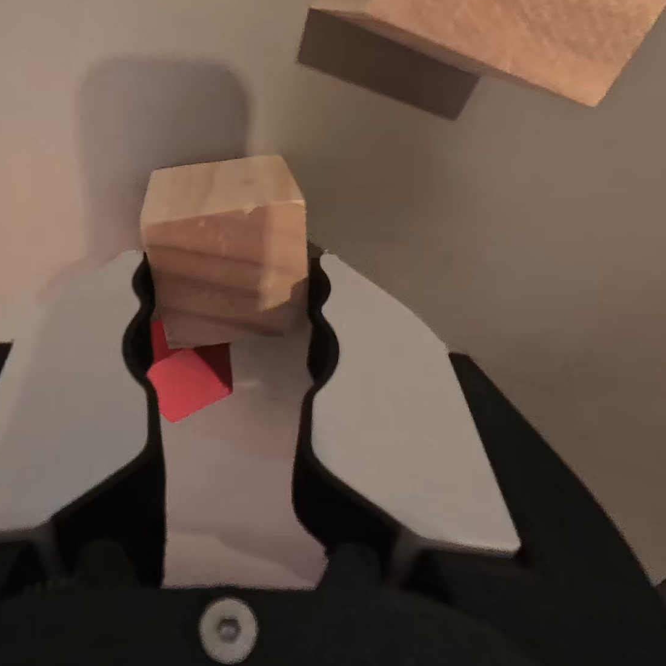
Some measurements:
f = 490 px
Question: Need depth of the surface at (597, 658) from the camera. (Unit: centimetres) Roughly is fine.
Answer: 6

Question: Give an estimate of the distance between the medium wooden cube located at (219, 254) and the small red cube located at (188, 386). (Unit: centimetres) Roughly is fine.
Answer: 6

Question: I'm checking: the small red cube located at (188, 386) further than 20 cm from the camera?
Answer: No.

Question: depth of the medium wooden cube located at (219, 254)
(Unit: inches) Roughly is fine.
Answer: 4

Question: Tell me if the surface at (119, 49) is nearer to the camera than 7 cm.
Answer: No.

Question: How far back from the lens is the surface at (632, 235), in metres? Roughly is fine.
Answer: 0.19

